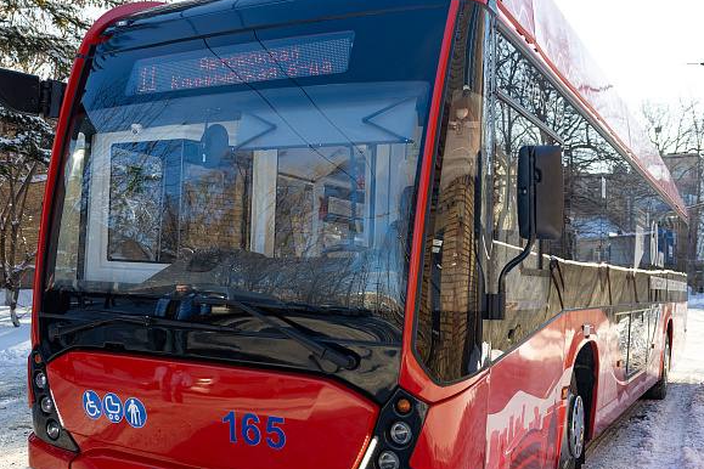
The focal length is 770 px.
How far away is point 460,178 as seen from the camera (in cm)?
327

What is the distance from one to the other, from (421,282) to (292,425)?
0.81 meters

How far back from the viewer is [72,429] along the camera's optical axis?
3.74 metres

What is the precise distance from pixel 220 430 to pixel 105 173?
1.49m

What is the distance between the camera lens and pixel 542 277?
14.1 ft

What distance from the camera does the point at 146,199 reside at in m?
3.79

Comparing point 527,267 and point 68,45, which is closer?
point 527,267

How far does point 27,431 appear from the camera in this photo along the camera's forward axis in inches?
266

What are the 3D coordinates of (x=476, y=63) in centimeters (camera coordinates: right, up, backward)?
(53, 74, -336)

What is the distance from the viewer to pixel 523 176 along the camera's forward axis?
3.41 m

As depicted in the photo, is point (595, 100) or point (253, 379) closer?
point (253, 379)

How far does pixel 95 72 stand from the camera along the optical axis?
4.03 metres

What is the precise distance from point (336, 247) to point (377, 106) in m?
0.64

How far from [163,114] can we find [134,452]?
1.66 metres

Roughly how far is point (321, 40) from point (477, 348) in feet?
5.12

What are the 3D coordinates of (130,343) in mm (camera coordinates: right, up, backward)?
(-1037, -510, -3532)

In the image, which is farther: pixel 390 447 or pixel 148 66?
pixel 148 66

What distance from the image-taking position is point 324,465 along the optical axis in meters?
3.16

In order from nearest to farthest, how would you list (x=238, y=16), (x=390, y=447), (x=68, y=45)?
(x=390, y=447), (x=238, y=16), (x=68, y=45)

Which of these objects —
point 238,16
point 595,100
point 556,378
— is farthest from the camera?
point 595,100

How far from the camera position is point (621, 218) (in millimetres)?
6715

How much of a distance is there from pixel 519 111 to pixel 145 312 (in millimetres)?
2086

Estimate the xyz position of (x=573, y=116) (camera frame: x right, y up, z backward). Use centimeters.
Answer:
(145, 78, -513)
